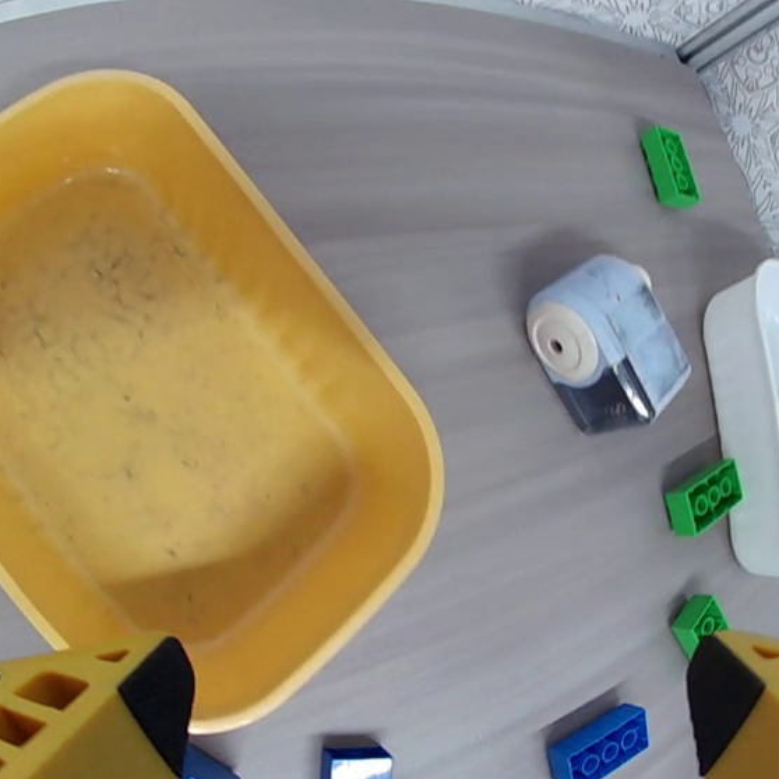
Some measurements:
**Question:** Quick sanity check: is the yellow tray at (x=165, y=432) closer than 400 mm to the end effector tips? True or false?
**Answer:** true

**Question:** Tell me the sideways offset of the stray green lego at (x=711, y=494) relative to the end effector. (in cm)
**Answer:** right by 19.7 cm

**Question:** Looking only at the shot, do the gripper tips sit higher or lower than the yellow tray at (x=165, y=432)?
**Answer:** lower

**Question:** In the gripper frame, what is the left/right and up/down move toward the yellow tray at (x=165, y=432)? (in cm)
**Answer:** left by 11.2 cm / down by 3.6 cm

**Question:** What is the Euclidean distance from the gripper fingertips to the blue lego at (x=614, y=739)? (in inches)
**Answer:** 11.1 in

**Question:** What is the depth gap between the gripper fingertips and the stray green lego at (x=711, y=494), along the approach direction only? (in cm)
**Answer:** 23.4 cm

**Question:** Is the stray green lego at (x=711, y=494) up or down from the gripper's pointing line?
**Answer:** down

